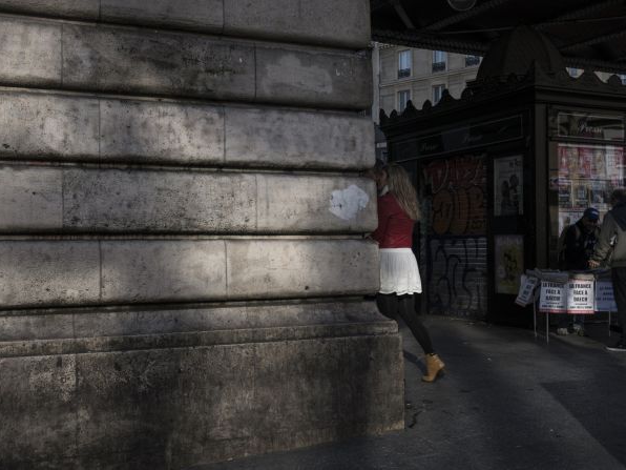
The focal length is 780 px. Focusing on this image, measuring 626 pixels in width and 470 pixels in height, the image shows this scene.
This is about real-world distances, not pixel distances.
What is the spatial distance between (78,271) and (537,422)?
10.4 feet

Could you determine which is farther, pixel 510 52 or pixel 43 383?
pixel 510 52

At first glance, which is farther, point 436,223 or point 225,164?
point 436,223

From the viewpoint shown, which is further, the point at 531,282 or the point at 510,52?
the point at 510,52

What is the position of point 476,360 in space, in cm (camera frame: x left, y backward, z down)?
(-162, -770, 124)

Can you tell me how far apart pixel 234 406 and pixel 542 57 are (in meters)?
9.25

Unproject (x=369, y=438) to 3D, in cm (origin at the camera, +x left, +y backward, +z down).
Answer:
(-35, -489, 128)

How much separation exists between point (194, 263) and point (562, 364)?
4342mm

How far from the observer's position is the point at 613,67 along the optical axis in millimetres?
14871

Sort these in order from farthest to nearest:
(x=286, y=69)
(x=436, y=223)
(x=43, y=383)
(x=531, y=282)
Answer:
1. (x=436, y=223)
2. (x=531, y=282)
3. (x=286, y=69)
4. (x=43, y=383)

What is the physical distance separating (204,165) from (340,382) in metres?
1.59

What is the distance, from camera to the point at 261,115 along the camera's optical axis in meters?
4.88

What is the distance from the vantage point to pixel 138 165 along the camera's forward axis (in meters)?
4.60

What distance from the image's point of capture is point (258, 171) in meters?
4.91

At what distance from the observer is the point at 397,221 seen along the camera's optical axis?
21.0ft

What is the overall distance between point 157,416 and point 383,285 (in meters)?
2.50

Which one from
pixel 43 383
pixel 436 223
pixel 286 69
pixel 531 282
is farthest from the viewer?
pixel 436 223

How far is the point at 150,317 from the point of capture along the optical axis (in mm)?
4570

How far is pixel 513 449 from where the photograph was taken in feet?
15.2

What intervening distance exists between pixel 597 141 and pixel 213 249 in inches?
272

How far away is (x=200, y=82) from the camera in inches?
186

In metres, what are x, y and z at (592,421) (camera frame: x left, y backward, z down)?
(-1.91, -5.31, 1.27)

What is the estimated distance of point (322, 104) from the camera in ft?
16.6
